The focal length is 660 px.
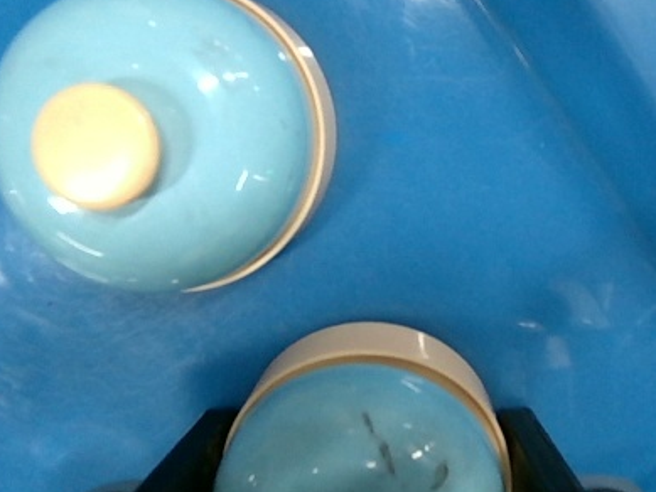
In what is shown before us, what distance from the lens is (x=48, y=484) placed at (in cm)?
17.0

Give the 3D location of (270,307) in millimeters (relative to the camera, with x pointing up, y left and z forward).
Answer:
(-14, 13, 153)

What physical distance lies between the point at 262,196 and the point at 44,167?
0.109 ft

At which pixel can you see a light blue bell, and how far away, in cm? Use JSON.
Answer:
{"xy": [373, 427], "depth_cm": 12.0}

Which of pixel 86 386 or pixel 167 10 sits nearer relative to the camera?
pixel 167 10

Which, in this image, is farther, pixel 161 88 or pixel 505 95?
pixel 505 95

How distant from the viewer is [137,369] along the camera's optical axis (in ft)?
0.529

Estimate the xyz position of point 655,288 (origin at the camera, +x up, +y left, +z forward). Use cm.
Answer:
(-1.0, -7.3, 13.9)

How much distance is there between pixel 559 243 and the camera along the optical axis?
140 mm

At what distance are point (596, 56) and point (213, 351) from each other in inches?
4.15

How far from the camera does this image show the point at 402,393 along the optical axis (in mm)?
124

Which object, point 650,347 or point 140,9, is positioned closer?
point 140,9

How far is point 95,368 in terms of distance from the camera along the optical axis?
0.533ft

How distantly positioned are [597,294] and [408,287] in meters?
0.043

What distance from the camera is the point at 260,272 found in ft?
0.498

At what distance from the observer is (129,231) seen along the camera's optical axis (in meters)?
0.112

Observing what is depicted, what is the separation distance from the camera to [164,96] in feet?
0.347
